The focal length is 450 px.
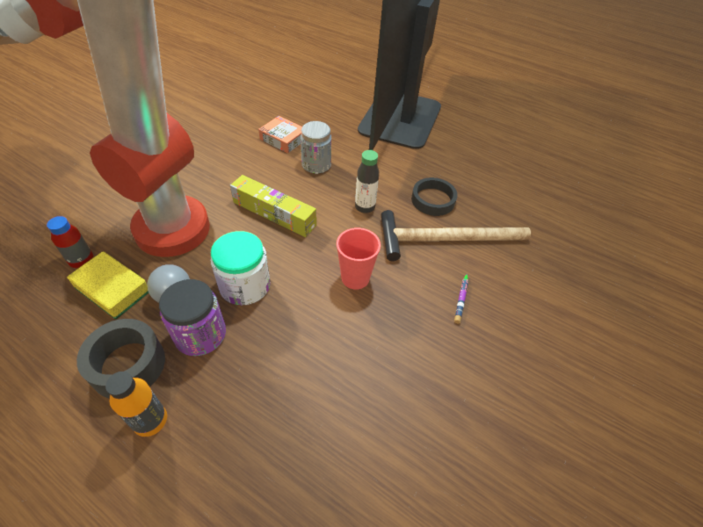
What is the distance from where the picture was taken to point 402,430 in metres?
0.644

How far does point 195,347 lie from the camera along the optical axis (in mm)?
677

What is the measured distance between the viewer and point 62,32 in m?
0.703

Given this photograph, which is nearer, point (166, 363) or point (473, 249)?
point (166, 363)

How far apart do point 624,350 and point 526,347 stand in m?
0.164

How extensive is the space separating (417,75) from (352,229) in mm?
471

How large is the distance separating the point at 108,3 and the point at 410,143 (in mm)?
702

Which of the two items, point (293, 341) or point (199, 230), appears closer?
point (293, 341)

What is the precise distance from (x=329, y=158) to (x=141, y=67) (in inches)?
18.36

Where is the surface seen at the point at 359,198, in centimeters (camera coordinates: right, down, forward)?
(1.7, -12.9, 89.8)

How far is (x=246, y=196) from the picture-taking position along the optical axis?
88.2cm

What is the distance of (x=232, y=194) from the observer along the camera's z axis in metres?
0.904

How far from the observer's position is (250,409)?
0.653 metres

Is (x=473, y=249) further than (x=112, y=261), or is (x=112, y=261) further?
(x=473, y=249)

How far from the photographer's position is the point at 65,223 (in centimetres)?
74.0

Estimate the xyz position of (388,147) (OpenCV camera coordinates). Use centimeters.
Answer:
(8.9, -27.4, 106.5)

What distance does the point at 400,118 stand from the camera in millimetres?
1128
